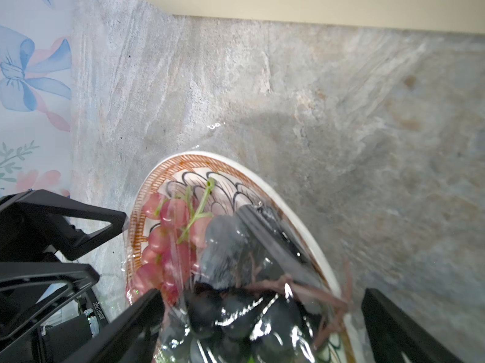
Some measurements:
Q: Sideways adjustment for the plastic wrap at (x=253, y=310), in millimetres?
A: left by 7
